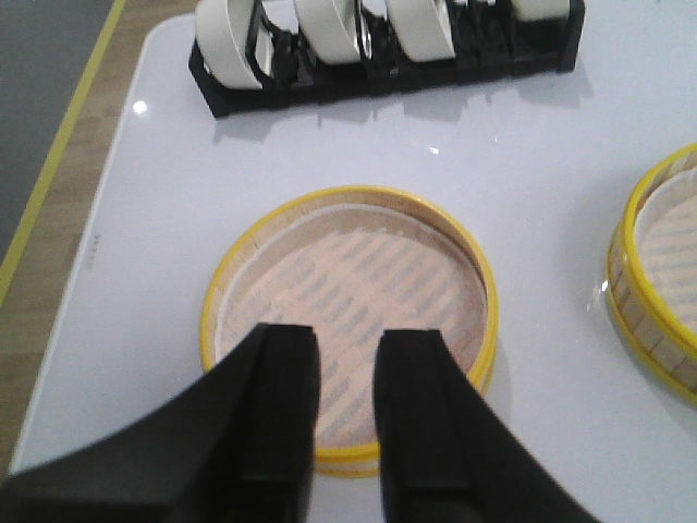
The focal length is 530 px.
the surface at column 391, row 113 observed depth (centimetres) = 57.8
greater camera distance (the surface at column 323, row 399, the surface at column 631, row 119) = surface at column 631, row 119
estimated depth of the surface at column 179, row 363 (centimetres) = 46.2
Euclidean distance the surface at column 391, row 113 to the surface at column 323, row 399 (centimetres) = 31.6
